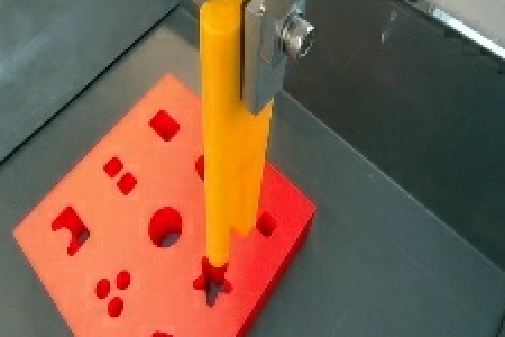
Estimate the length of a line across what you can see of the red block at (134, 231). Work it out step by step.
Physical span: about 23.1 cm
Opposite edges: (70, 171), (243, 334)
Span in the image = sqrt((243 - 70)^2 + (334 - 171)^2) = 238 px
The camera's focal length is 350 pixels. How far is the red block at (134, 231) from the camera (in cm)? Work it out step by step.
Depth = focal length * physical span / span in the image = 350 * 23.1 / 238 = 34.0 cm
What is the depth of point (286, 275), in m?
0.39
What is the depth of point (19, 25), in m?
0.46
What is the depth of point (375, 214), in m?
0.41
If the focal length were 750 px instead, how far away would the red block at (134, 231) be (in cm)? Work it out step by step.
Depth = focal length * physical span / span in the image = 750 * 23.1 / 238 = 72.8 cm
